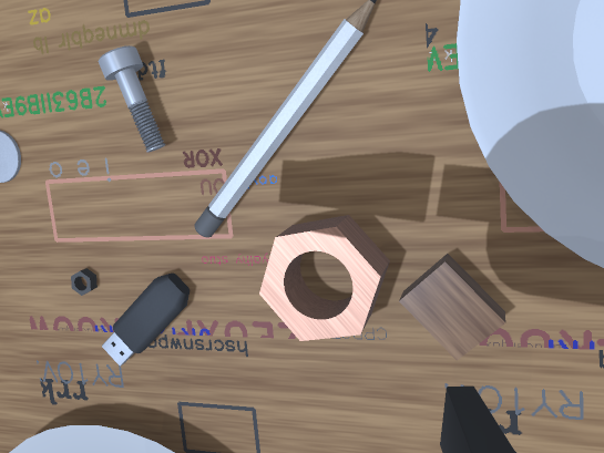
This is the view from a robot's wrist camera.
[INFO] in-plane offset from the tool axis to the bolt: 3.4 centimetres to the left and 3.4 centimetres up
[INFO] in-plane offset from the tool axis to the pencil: 2.3 centimetres to the right and 2.8 centimetres up
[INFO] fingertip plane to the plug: 12.1 centimetres
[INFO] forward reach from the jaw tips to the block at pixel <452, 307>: 8.6 centimetres
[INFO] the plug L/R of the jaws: left
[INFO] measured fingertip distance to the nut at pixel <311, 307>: 11.1 centimetres
